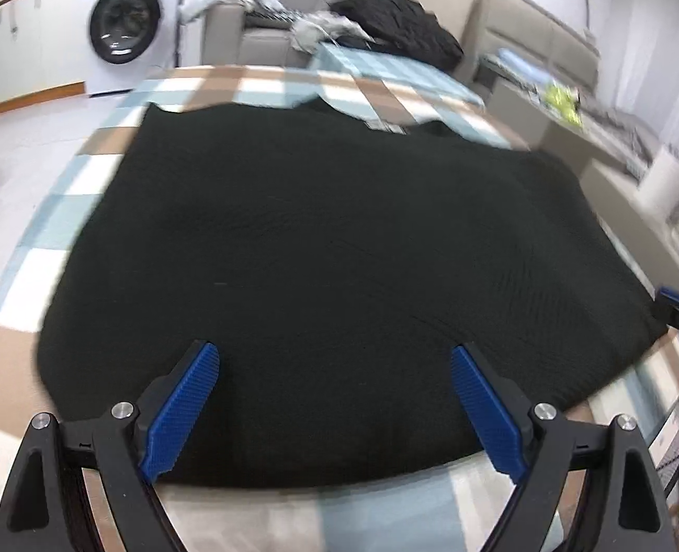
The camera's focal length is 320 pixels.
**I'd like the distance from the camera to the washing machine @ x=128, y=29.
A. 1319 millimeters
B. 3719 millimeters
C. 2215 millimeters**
A. 1319 millimeters

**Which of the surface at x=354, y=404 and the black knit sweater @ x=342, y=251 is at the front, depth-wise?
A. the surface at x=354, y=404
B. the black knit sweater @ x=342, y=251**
A. the surface at x=354, y=404

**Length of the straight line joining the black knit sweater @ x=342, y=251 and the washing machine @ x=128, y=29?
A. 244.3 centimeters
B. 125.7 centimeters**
A. 244.3 centimeters

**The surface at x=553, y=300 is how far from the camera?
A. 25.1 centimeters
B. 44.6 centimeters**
A. 25.1 centimeters

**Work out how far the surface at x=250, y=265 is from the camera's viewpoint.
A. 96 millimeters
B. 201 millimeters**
B. 201 millimeters

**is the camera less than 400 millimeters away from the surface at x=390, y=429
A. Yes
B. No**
A. Yes

